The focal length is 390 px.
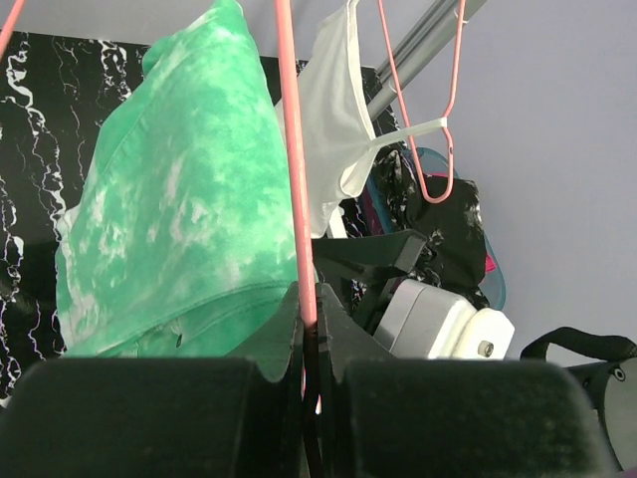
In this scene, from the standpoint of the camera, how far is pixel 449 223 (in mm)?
733

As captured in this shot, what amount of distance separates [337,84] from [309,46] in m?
0.365

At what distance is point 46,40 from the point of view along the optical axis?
1.947 feet

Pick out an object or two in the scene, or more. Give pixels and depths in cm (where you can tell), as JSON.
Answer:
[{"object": "cloth", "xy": [179, 219], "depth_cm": 19.5}, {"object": "pink wire hanger", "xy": [292, 179]}]

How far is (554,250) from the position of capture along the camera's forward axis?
0.700 metres

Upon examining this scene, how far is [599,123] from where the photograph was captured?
2.023 feet

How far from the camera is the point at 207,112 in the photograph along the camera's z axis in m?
0.205

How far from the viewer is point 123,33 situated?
641 millimetres

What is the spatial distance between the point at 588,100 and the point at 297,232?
719 mm

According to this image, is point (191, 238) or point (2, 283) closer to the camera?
point (191, 238)

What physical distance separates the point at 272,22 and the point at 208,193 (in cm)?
66.0

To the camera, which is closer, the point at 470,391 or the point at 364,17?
the point at 470,391

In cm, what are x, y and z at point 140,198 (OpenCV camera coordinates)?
(-10.6, -2.6, 22.8)

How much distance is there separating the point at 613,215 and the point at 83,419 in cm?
77.0

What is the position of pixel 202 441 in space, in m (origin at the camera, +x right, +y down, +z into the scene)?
(-0.010, 0.018, 0.034)

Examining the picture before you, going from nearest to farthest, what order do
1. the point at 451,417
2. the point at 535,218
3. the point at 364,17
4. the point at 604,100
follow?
the point at 451,417
the point at 604,100
the point at 535,218
the point at 364,17

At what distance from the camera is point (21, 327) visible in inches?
18.07

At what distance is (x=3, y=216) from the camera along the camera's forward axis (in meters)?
0.488
